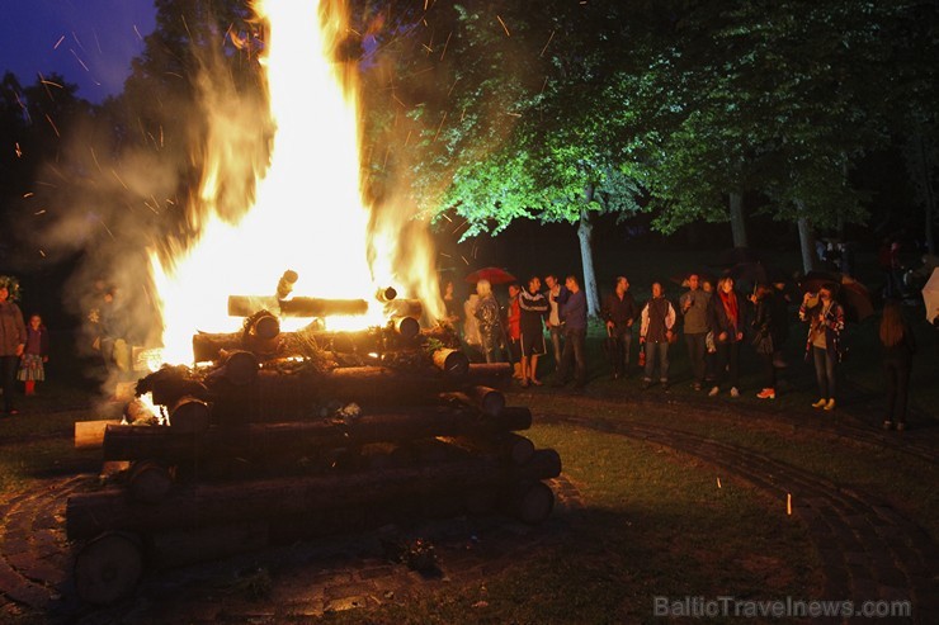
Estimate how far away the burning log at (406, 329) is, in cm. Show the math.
Edges: (392, 327), (420, 327)
Real size ≈ 35.0 cm
Apparent size = 420 - 392 = 28 px
Focal length ≈ 720 px
Depth = focal length · real size / apparent size = 720 · 35.0 / 28 = 900.0 cm
